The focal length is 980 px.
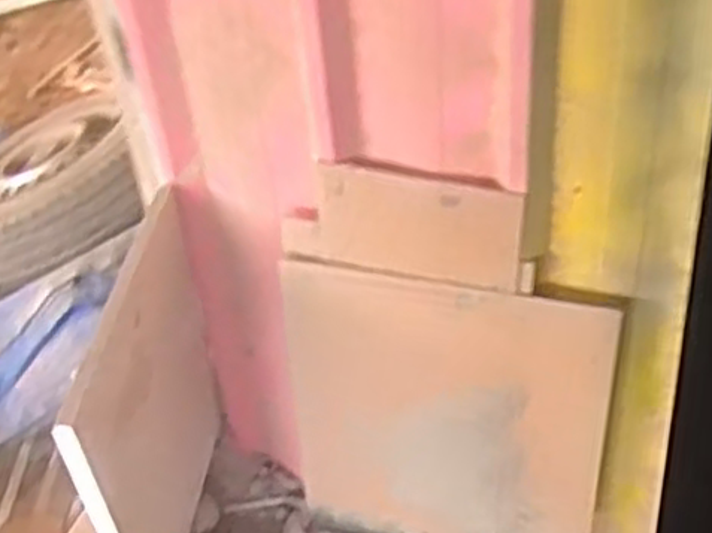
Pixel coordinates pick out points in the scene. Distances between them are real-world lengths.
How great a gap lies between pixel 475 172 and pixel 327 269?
0.250 metres

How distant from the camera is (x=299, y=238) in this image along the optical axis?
4.392ft

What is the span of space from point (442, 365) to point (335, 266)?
0.211m

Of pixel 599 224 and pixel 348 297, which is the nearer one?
pixel 599 224

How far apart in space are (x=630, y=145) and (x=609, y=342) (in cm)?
27.0

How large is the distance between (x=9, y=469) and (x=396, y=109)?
3.178 feet

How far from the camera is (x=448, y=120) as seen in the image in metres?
1.195

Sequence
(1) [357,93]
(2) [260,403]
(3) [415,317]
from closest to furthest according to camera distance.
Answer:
(1) [357,93], (3) [415,317], (2) [260,403]

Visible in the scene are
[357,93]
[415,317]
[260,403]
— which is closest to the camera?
[357,93]

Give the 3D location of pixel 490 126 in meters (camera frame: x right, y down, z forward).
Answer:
(0.161, -0.168, 1.177)

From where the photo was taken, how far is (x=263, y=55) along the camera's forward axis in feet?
4.109

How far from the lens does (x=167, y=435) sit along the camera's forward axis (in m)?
1.448

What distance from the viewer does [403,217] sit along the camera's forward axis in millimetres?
1271

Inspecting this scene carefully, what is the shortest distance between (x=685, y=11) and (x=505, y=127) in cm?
23.1

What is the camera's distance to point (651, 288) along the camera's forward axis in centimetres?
124.2

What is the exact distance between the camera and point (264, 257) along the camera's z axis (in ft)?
4.843

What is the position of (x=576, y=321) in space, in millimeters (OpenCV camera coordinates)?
(286, 72, 1268)

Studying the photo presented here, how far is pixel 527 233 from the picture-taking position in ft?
3.999

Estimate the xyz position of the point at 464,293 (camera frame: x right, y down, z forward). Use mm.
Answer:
(144, 36, 1291)

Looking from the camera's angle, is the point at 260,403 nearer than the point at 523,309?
No

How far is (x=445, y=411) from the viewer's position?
143.0 cm

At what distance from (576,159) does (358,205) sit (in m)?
0.282

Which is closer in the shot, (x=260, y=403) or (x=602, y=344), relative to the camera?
(x=602, y=344)
